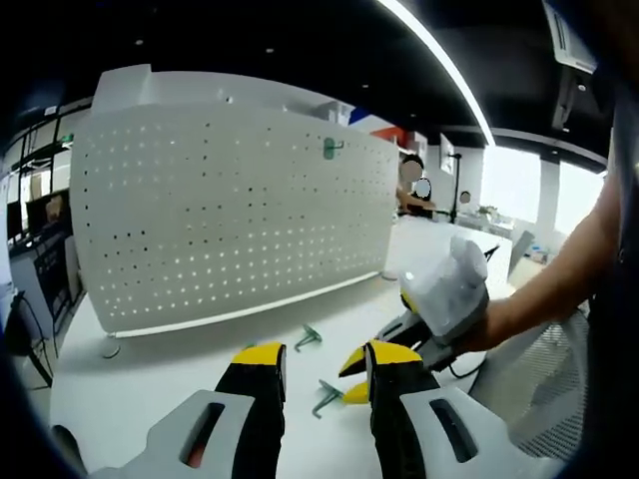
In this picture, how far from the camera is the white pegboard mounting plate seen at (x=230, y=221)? ~31.5 centimetres
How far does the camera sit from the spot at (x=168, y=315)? ~27.8 centimetres
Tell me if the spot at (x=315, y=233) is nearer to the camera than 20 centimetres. Nope
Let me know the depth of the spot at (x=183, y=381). ~19.5 centimetres
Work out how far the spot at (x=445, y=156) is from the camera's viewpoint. ~174.1 centimetres
